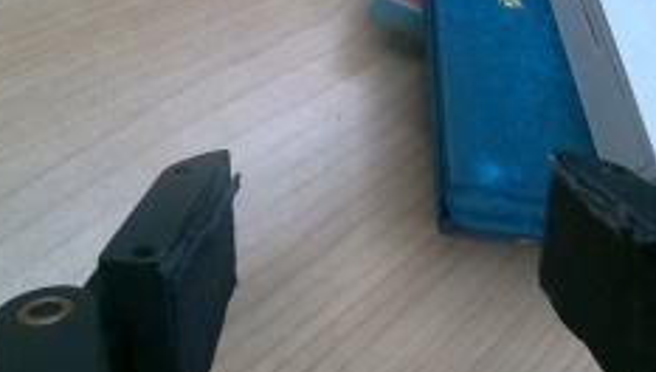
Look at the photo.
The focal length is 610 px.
Q: How far would I have to move to get from pixel (423,325) to pixel (651,243) in a straight line (inches)? Digits only.
A: 3.4
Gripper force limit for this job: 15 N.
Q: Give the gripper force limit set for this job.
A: 15 N
Q: Pixel (342,184): less than 4 inches from camera? Return a boolean.
A: False
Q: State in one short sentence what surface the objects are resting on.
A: They are resting on a light-coloured tabletop with a wood look.
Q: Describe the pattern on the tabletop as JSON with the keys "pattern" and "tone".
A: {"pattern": "wood grain", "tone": "light"}
Q: distance from camera to the spot at pixel (494,63) (inches)? Digits only.
A: 6.0
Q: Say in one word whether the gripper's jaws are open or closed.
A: Open.
